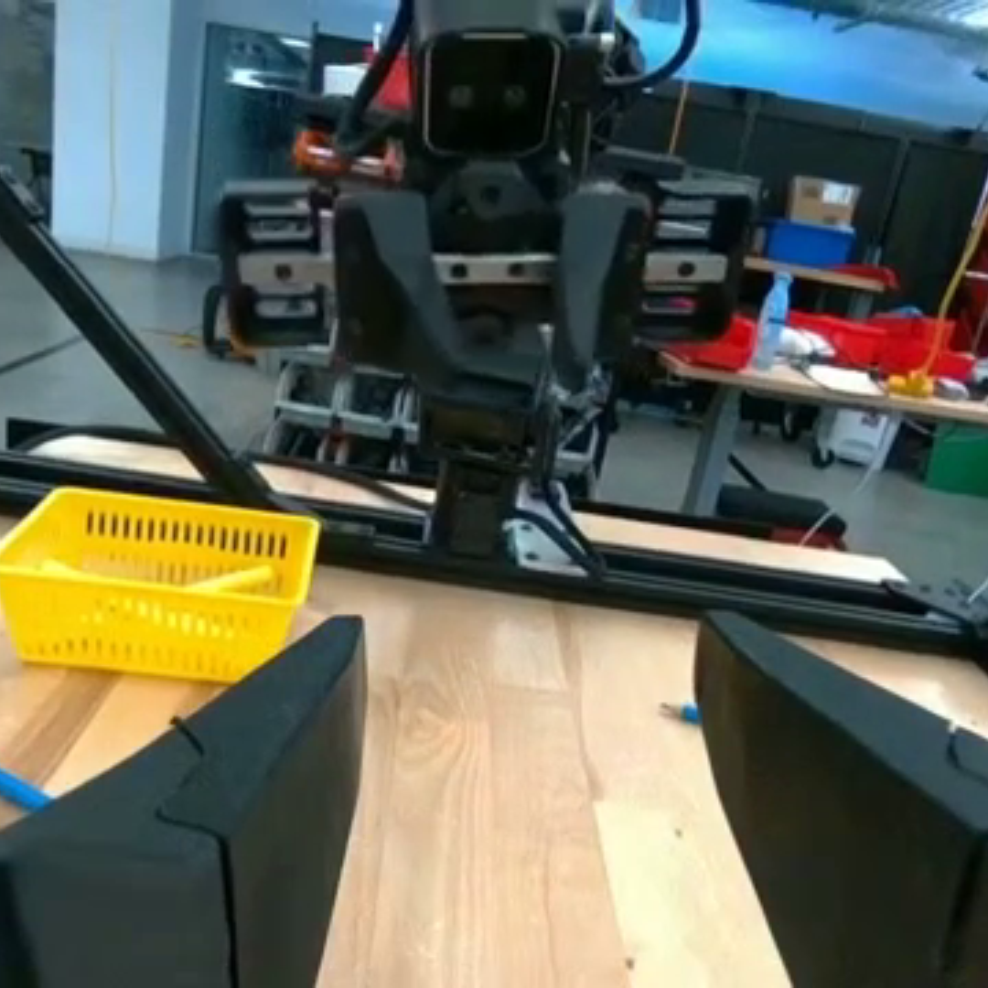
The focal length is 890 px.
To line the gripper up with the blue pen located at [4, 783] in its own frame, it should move 7.4 inches to the left and 6.9 inches down.
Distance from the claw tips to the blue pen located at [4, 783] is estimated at 12.6 inches.
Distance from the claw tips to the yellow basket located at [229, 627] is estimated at 13.8 inches.
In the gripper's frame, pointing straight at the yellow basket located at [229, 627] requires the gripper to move down.
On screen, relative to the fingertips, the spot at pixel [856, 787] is lower.
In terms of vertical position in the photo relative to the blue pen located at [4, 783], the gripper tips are further up.
